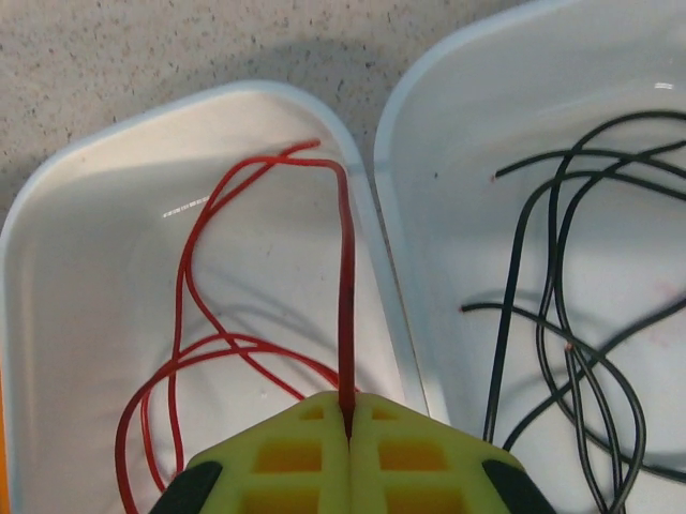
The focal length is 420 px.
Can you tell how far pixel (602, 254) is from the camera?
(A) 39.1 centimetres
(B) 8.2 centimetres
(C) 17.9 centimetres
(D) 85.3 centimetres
(C) 17.9 centimetres
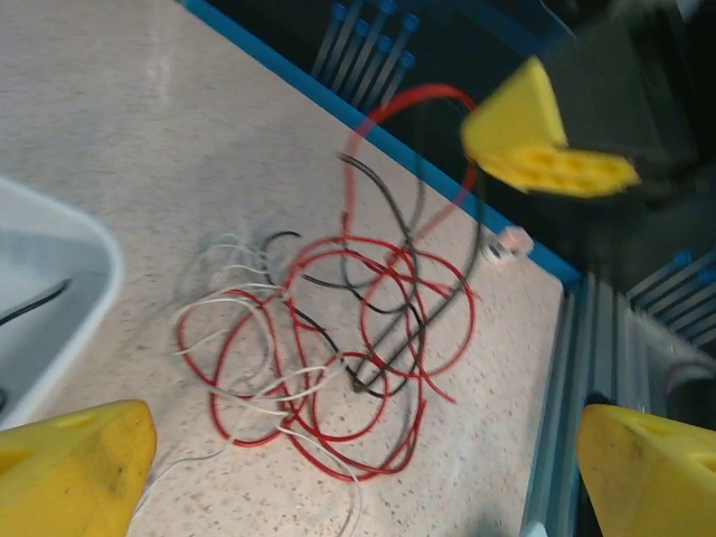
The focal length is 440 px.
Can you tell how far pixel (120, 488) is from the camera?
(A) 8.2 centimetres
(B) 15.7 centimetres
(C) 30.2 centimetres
(A) 8.2 centimetres
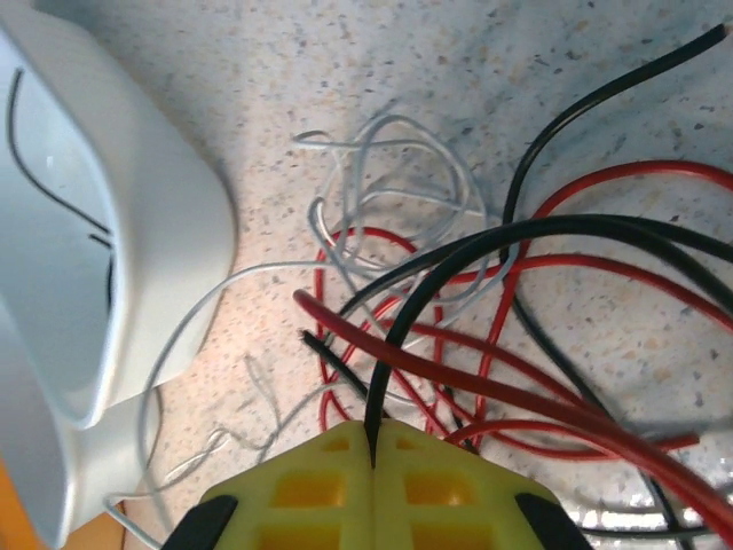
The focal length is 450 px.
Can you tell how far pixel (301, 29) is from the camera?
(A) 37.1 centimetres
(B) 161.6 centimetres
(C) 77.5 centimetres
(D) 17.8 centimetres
(D) 17.8 centimetres
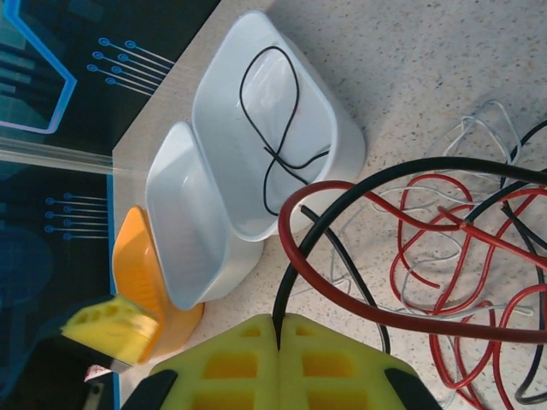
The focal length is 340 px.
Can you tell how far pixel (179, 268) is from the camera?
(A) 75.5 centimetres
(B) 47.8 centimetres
(B) 47.8 centimetres
